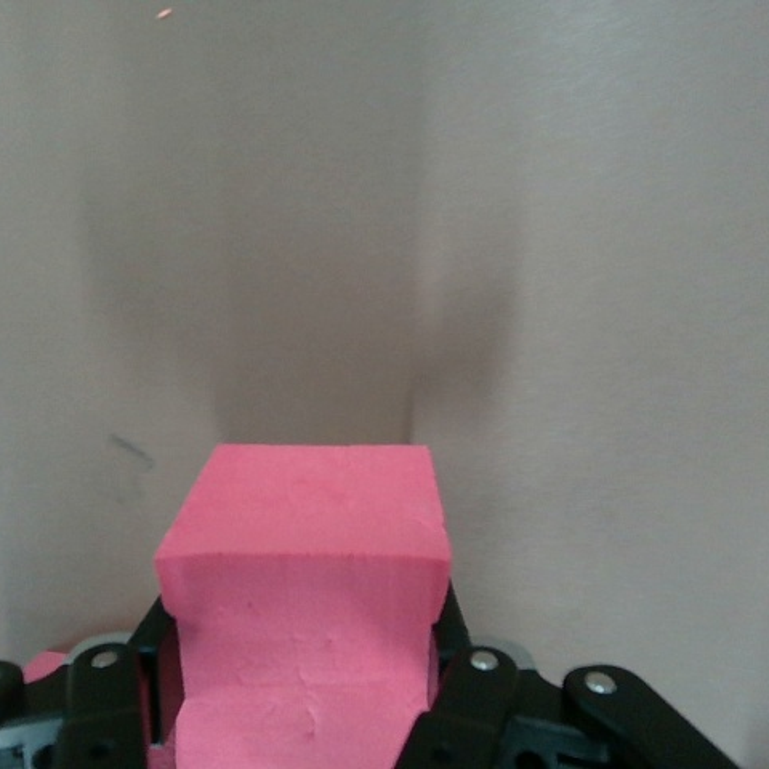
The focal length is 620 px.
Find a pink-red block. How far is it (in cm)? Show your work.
Position in the image: (303, 559)
Endpoints: (165, 607), (441, 607)
Apparent span = 441 − 165 = 276 px
Actual span ≈ 5.9 cm
Depth = focal length × actual span ÷ apparent span = 620 × 5.9 ÷ 276 = 13.3 cm
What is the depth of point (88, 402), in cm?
23.4
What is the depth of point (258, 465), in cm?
16.6
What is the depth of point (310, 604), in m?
0.127
